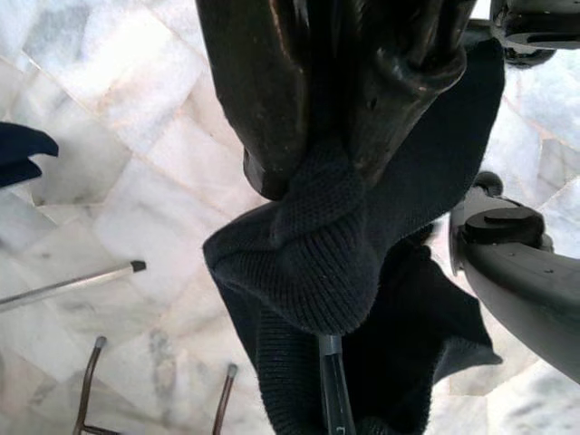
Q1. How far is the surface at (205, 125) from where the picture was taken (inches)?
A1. about 30.3in

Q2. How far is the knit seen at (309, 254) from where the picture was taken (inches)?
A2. about 2.6in

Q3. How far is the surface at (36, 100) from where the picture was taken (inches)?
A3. about 32.1in

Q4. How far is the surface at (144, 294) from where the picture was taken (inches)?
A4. about 36.6in

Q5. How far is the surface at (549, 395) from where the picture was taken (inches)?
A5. about 33.0in

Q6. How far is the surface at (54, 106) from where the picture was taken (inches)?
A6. about 32.0in

